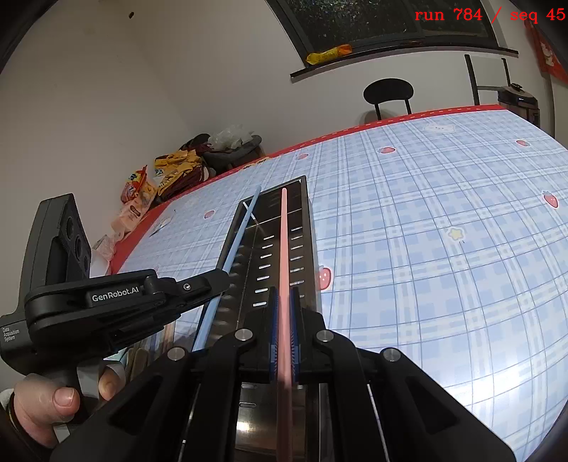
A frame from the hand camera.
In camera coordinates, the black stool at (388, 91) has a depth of 29.1 in.
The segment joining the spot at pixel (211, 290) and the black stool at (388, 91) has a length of 41.4 in.
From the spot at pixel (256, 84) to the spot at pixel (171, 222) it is 37.8 in.
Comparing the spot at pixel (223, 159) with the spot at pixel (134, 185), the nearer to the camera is the spot at pixel (134, 185).
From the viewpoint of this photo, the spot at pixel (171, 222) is 20.4 in away.
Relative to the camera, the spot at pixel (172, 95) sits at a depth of 42.5 in.
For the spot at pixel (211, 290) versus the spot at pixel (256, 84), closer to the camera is the spot at pixel (211, 290).
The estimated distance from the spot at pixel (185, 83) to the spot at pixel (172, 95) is 5.1 in.
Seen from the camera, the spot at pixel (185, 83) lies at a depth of 40.5 in.
